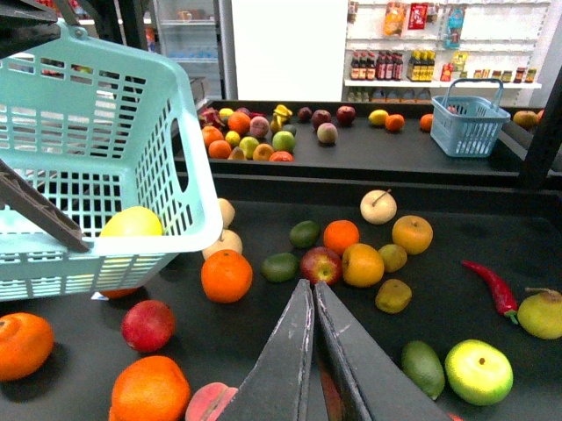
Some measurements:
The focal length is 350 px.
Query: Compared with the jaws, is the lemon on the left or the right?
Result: left
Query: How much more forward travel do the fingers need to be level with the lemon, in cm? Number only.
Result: 27.3
